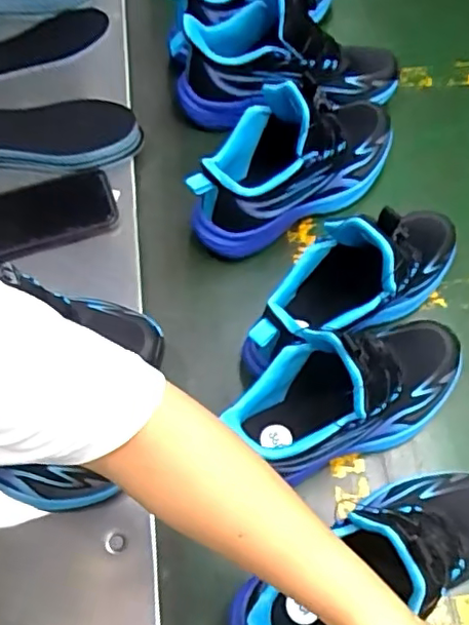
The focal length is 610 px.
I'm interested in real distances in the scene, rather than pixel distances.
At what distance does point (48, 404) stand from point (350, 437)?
28.6 cm

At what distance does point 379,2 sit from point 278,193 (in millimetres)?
449

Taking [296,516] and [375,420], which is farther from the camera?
[375,420]

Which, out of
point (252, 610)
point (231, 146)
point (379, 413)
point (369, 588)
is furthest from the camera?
point (231, 146)

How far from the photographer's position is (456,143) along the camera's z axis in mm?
750

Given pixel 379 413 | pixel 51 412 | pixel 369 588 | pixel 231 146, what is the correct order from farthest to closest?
pixel 231 146
pixel 379 413
pixel 369 588
pixel 51 412

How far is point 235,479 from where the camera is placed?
309 millimetres

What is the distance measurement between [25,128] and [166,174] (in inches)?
6.74

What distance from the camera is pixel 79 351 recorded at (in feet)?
0.995

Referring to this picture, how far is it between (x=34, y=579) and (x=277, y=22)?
0.638 metres

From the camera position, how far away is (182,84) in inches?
27.91

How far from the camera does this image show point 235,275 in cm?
64.7

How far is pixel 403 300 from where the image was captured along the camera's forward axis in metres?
0.583

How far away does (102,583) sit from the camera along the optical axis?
63.7 centimetres

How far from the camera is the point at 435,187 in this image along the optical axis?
0.715 metres

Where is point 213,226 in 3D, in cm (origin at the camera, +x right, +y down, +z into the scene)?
(-2.1, -8.6, 61.9)

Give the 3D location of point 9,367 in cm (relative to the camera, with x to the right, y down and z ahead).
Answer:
(-10.4, 2.6, 27.3)

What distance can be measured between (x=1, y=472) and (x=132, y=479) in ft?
0.692

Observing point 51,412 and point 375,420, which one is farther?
point 375,420

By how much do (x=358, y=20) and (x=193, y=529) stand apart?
79.5 cm

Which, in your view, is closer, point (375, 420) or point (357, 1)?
point (375, 420)

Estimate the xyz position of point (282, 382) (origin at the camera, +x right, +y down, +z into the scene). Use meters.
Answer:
(0.040, 0.060, 0.511)

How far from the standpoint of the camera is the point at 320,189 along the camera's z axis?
0.636 m
